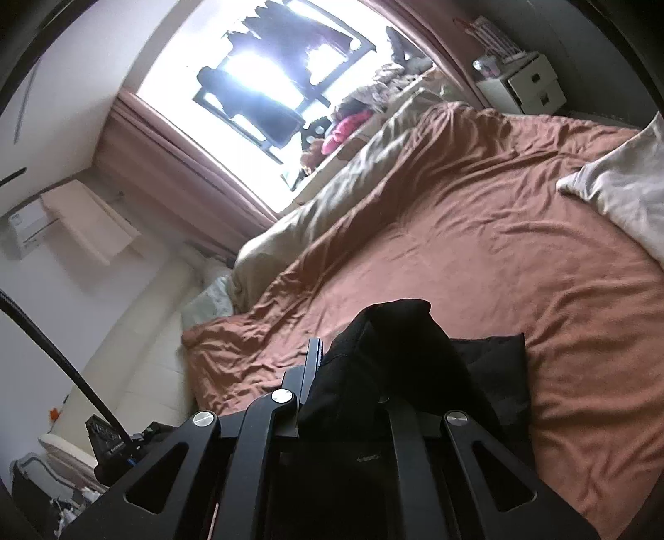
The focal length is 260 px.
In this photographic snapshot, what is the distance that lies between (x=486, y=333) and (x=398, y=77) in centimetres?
168.2

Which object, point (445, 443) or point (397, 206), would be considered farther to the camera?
point (397, 206)

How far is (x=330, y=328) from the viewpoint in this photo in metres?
0.692

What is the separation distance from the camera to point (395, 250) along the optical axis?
0.661 meters

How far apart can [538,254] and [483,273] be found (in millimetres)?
104

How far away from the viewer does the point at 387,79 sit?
4.130 ft

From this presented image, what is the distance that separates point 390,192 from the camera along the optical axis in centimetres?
74.5

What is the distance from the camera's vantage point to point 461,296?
0.383 metres

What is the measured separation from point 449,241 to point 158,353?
1479 millimetres

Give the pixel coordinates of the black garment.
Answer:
(398,335)

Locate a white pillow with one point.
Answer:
(623, 195)

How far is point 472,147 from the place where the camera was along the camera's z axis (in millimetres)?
544

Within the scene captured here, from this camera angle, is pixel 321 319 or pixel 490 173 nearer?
pixel 490 173

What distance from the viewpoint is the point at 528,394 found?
0.198m

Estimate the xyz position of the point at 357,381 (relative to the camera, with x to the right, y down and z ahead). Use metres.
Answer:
(0.011, 0.035, 0.083)

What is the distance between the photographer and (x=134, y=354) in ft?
3.619

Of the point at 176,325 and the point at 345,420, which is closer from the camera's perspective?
the point at 345,420

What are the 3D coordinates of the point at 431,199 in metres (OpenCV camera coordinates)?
(0.286, -0.218, 0.639)

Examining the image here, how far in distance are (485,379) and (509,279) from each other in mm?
153
